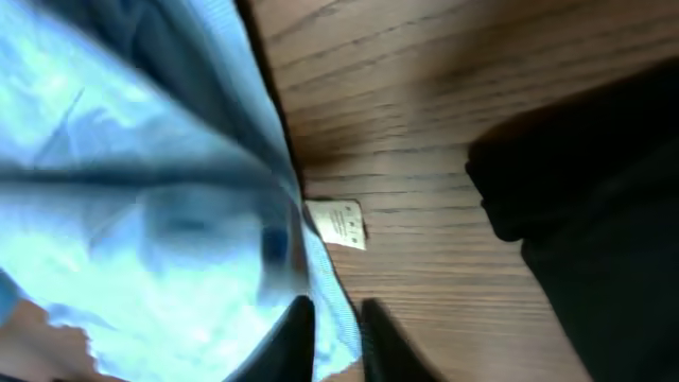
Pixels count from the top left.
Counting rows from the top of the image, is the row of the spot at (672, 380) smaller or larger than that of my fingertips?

Larger

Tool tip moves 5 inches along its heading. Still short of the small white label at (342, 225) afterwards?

No

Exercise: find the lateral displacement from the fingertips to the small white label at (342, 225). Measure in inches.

right 0.1

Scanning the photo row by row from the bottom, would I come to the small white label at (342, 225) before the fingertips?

No

